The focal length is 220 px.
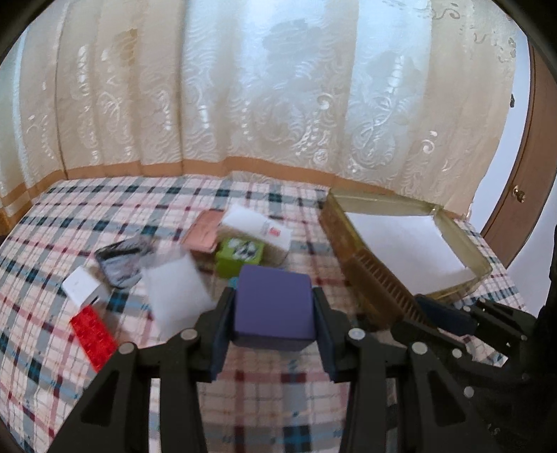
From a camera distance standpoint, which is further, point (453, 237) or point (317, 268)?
point (453, 237)

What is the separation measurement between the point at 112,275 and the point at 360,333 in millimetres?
208

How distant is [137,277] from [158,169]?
0.247 m

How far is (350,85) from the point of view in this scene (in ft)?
0.966

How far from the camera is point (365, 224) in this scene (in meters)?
0.325

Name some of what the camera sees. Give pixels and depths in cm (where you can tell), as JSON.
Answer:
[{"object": "frosted clear box", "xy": [175, 290]}, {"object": "dark foil-looking packet", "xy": [119, 260], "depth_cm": 16.2}, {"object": "pinkish flat box", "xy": [204, 235], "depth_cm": 23.1}, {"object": "purple block", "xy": [272, 306], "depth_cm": 9.5}, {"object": "red stud brick", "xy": [92, 336]}, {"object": "small white box", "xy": [82, 288]}]

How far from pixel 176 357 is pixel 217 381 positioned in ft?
0.327

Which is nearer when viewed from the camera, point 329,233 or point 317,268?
point 317,268

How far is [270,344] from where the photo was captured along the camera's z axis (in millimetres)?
91

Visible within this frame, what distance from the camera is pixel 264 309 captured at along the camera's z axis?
9.3 centimetres

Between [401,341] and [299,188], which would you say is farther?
[299,188]

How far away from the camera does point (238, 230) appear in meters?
0.217

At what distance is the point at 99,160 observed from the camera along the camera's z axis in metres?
0.311

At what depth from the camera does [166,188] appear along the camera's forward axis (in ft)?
1.080

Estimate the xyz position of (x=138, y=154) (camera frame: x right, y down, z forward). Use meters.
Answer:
(-0.257, -0.137, 0.325)

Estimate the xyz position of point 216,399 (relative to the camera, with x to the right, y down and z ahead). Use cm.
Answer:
(-4.5, 12.6, 11.7)

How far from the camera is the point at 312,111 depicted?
31.1 centimetres

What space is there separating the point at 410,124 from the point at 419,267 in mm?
253
